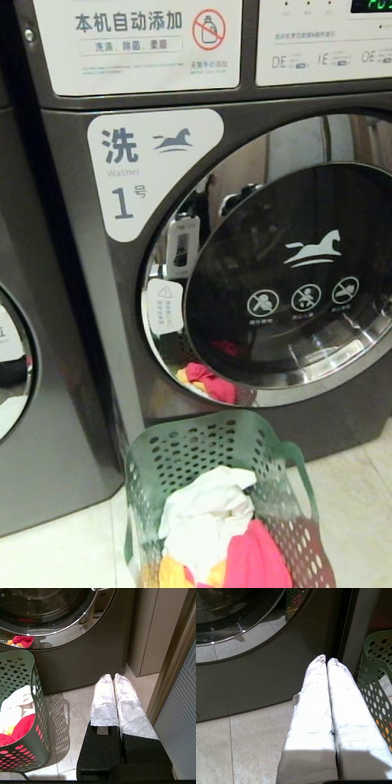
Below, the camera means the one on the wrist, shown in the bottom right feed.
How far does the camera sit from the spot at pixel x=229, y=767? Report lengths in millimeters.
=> roughly 716 mm
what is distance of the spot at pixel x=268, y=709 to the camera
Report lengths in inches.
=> roughly 32.6 in
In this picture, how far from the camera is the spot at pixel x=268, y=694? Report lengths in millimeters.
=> roughly 763 mm
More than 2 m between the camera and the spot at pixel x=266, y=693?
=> no
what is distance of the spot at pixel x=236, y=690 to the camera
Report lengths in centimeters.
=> roughly 70.0 cm
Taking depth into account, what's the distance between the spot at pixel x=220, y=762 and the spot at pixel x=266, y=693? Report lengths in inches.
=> roughly 10.0 in
